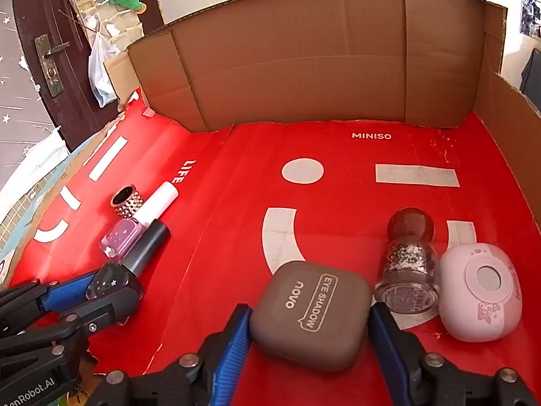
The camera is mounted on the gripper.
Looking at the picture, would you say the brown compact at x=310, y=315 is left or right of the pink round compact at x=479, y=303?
left
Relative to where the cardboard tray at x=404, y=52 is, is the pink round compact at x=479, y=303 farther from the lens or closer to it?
closer
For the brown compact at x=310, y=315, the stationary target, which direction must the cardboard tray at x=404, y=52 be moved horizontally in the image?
left
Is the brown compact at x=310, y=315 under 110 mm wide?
Yep
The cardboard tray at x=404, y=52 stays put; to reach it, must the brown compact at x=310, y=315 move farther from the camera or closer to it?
farther
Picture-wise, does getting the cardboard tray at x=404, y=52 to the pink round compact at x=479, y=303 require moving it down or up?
down
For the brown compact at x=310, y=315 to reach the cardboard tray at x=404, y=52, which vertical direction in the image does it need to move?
up
